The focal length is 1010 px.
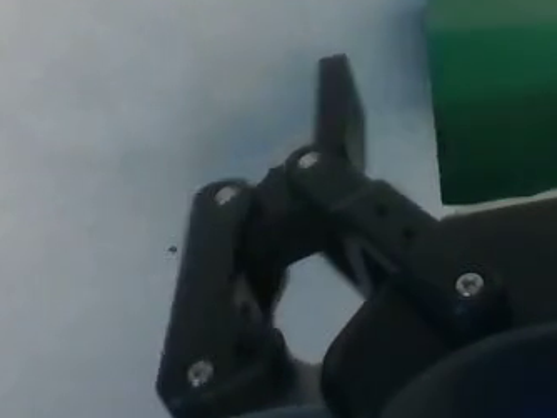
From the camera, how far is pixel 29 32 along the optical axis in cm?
29.2

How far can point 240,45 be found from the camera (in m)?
0.285

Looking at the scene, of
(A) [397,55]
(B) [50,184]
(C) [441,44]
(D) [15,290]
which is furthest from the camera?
(D) [15,290]

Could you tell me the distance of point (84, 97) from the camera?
0.303 m

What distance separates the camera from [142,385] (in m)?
0.372

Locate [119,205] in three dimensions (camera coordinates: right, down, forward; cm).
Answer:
(-5.0, -0.1, 32.5)

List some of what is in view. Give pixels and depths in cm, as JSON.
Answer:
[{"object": "green block", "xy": [539, 52], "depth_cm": 20.5}]

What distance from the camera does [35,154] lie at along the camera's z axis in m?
0.317

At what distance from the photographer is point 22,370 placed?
37.5cm

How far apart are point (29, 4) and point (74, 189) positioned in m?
0.062

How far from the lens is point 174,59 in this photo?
0.291 m

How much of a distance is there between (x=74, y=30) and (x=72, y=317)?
11.0 centimetres

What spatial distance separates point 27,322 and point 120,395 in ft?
0.145

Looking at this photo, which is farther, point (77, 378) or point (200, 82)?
point (77, 378)

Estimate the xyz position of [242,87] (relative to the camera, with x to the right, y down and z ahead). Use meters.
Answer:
(-0.010, -0.035, 0.293)

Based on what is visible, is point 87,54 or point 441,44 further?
point 87,54

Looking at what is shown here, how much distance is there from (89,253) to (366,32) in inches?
4.83

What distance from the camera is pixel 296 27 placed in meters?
0.280
